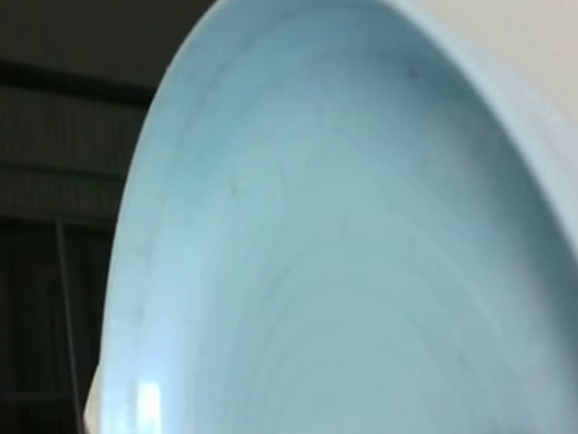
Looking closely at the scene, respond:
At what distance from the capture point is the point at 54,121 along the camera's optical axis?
0.389m

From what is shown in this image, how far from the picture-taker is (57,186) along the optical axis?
1.221 feet

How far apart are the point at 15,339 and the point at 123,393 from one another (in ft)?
0.284

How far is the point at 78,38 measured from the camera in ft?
1.348

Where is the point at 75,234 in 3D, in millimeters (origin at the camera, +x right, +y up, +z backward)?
(-82, -7, -366)

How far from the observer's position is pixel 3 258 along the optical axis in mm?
345

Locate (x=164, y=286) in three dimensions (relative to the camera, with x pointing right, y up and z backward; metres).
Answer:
(-0.034, -0.019, -0.263)

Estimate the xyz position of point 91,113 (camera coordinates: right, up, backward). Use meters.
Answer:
(-0.083, 0.043, -0.401)

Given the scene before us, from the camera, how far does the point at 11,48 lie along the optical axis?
0.390 m

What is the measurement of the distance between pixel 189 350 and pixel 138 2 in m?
0.225

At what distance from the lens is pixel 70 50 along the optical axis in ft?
1.333

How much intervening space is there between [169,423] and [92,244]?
0.122 metres

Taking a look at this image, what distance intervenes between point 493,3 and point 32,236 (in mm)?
214

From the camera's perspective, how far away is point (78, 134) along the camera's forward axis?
393 mm

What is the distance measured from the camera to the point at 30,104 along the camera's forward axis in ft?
1.265

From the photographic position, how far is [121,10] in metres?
0.430
